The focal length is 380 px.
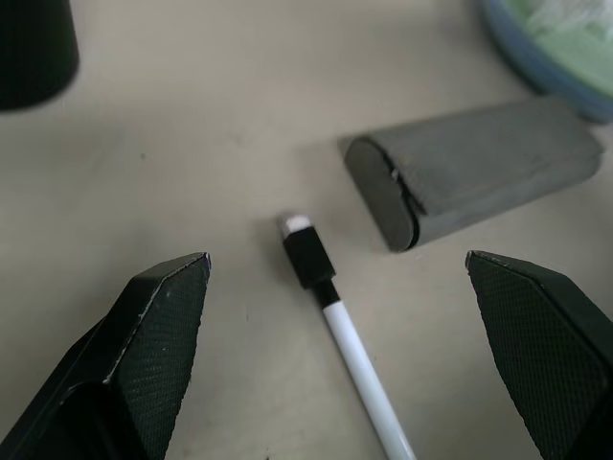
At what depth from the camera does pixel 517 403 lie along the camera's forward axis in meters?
0.078

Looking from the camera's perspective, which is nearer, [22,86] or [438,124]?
[22,86]

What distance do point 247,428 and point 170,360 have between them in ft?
0.225

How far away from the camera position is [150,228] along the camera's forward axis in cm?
14.3

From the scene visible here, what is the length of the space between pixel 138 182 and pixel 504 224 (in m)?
0.190

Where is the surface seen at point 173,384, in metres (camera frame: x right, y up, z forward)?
(-0.027, -0.031, 0.076)

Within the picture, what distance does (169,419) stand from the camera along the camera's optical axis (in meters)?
0.073

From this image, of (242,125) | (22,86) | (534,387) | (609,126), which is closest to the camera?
(534,387)

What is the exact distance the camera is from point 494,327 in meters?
0.088

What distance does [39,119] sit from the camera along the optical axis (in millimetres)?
147

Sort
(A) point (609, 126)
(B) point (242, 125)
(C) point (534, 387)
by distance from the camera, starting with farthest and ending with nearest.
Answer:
(A) point (609, 126) > (B) point (242, 125) > (C) point (534, 387)

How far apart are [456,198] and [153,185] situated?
0.417ft

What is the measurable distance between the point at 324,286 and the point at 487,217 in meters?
0.089

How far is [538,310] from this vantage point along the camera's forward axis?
0.071m

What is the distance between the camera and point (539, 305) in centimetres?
7.1

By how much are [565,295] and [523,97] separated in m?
0.237

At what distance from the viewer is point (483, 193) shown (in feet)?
0.562

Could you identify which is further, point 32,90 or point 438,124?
point 438,124

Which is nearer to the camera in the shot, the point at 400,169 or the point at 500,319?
the point at 500,319

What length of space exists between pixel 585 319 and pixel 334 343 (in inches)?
3.83

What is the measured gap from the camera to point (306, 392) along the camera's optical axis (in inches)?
5.52

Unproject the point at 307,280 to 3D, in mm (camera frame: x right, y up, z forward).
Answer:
(0, -19, 148)

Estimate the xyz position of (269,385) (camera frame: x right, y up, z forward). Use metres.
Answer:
(-0.013, -0.055, 0.136)
